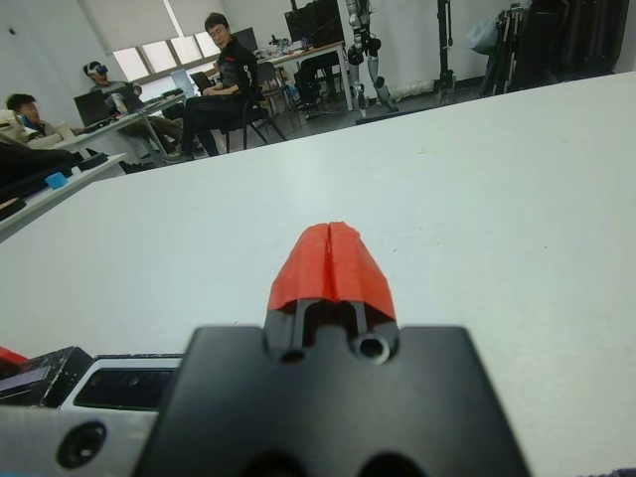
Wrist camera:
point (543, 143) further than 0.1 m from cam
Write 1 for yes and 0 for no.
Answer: 1
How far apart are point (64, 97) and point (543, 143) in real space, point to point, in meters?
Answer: 4.114 m.
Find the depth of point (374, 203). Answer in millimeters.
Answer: 336 mm.
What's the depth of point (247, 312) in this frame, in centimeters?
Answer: 25.1 cm.
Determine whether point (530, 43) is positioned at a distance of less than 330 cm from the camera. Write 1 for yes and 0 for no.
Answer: 1
